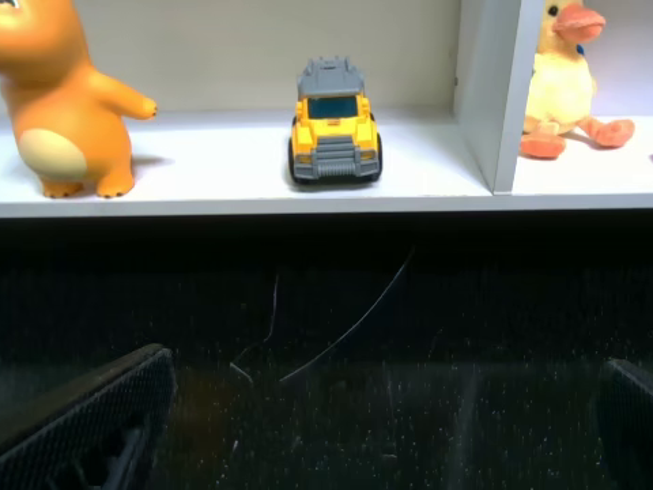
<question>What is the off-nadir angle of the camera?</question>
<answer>About 55 deg.</answer>
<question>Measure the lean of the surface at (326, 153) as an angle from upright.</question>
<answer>About 29 deg.</answer>
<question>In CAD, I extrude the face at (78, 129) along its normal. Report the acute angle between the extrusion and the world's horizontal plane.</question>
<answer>About 20 deg.</answer>
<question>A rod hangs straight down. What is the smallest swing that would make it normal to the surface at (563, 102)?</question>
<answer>About 74 deg.</answer>
